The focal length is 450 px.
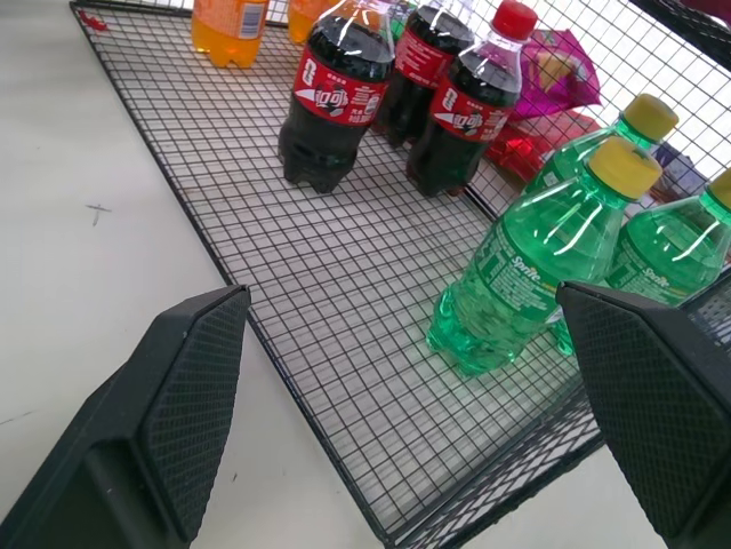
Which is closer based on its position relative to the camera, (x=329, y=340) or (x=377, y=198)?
(x=329, y=340)

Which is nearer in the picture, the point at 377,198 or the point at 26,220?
the point at 26,220

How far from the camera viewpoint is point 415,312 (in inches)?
12.68

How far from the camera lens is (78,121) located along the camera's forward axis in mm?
315

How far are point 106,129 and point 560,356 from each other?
37.9 centimetres

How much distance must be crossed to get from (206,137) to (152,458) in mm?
340

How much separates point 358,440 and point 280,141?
0.219 meters

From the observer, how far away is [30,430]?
0.190 m

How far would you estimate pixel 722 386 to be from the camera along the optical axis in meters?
0.061

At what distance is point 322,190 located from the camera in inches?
14.27

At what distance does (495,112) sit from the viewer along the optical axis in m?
0.347

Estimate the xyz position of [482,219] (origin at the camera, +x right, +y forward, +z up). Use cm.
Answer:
(11.7, 43.2, 5.3)

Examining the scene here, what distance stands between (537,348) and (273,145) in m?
0.271

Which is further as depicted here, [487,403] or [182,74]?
[182,74]

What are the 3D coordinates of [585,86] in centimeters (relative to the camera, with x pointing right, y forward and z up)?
(24.9, 49.3, 20.8)

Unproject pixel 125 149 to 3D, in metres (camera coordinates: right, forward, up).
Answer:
(-0.167, 0.315, 0.088)

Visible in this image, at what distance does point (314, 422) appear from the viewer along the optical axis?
0.239 m

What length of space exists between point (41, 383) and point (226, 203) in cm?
16.2

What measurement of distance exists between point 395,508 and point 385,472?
1.8cm

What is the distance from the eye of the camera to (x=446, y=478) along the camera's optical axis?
0.249 m

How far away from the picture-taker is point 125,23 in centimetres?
41.8
